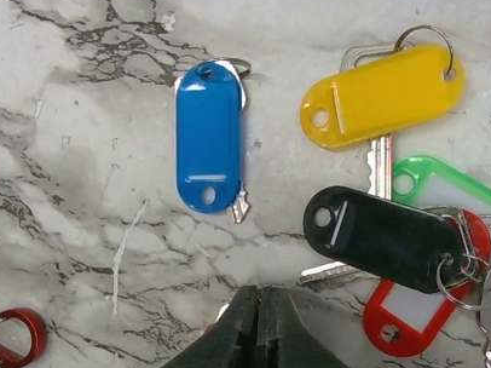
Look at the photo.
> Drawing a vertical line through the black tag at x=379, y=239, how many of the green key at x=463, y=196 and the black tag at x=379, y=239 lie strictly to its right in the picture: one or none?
one
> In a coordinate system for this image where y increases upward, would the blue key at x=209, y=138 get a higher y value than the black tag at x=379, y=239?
yes
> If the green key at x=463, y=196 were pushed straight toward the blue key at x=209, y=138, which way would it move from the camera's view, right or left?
left
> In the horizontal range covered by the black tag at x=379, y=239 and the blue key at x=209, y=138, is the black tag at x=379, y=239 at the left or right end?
right
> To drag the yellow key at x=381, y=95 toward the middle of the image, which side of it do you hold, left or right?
left
